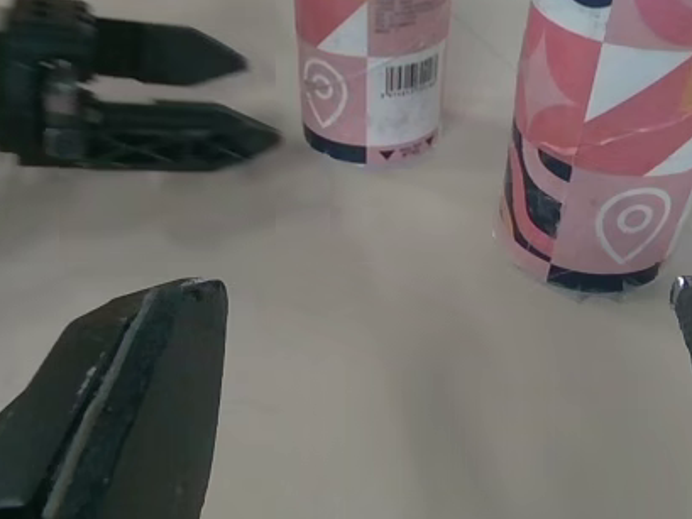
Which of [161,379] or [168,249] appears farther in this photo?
[168,249]

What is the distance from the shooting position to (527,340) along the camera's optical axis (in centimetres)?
22.5

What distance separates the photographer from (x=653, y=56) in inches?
6.86

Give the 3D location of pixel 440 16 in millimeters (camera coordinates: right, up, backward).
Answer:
(39, 101, -270)

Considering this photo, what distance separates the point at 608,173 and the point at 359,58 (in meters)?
0.116

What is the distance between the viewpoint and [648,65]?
0.176 m

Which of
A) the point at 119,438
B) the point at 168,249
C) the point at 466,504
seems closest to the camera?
the point at 119,438

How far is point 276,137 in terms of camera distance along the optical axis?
306 millimetres

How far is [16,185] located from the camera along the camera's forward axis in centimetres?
28.4

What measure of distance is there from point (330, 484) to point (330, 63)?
0.556 feet

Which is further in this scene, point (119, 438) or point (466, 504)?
point (466, 504)

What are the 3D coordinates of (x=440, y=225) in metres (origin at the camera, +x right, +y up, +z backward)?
(0.039, 0.014, -0.270)

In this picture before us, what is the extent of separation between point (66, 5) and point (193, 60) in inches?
2.58

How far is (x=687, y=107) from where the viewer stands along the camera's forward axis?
184 mm

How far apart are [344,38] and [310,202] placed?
0.068 meters

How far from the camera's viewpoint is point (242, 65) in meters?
0.322

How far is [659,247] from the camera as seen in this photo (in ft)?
0.727

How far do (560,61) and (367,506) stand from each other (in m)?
0.136

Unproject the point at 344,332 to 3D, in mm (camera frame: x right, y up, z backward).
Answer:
(0, -24, -225)

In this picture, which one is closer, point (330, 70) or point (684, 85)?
point (684, 85)

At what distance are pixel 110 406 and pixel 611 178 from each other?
0.175 meters

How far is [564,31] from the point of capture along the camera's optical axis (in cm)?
18.2

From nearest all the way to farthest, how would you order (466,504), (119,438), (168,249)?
(119,438), (466,504), (168,249)
